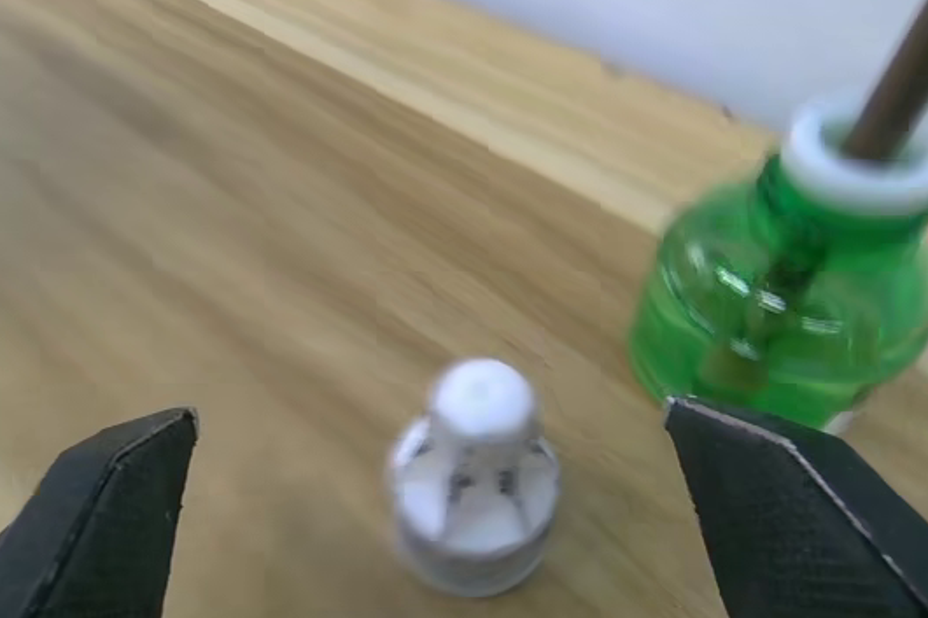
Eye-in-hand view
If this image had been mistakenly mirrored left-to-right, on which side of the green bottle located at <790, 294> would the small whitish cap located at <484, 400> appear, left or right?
right
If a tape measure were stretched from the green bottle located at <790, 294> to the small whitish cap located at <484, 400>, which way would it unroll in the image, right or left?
left
